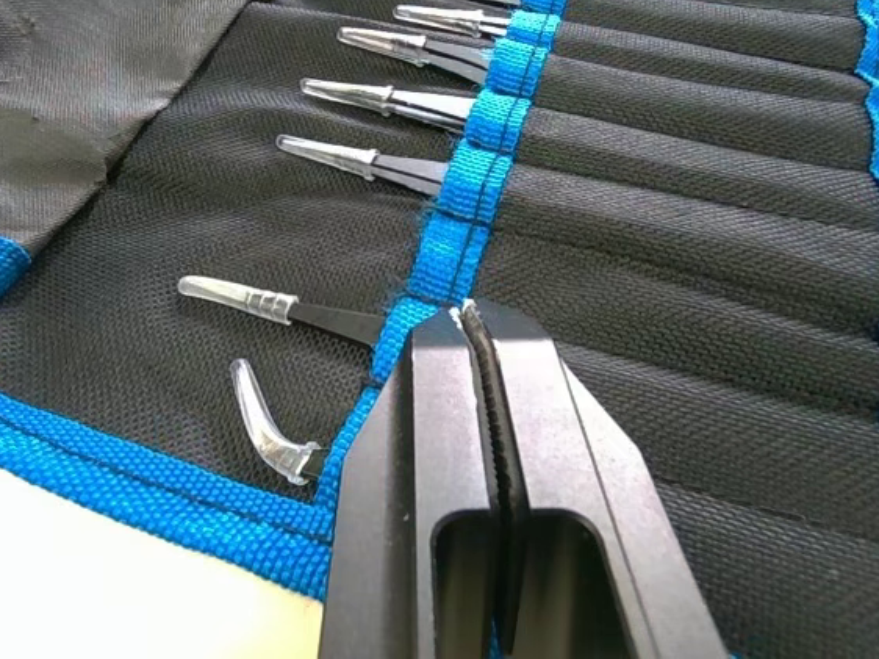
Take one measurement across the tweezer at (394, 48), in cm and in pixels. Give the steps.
Physical size ≈ 3.9 cm
Endpoints: (338, 38), (486, 66)
Size in the image = √((486 − 338)² + (66 − 38)²) = 151 px
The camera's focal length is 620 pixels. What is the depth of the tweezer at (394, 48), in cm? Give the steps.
Depth = focal length × physical size ÷ size in the image = 620 × 3.9 ÷ 151 = 16.0 cm
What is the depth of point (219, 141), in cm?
14.5
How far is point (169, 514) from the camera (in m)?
0.094
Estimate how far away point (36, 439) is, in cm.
10.4
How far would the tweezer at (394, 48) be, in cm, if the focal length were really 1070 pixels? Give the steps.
Depth = focal length × physical size ÷ size in the image = 1070 × 3.9 ÷ 151 = 27.6 cm
